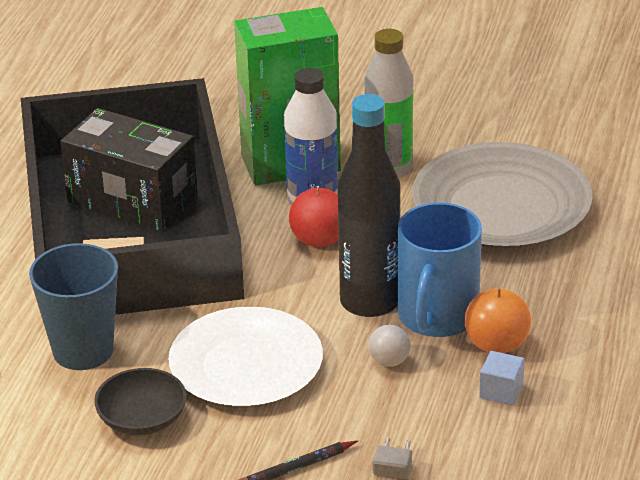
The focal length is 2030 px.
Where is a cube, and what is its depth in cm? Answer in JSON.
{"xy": [501, 378], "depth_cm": 187.1}
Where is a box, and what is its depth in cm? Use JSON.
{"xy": [129, 169], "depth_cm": 208.4}
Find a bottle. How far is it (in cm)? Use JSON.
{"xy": [368, 216], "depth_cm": 192.4}
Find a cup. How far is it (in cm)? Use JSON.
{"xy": [77, 303], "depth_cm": 187.9}
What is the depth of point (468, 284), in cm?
194.4
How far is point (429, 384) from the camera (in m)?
1.914
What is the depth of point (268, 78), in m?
2.105
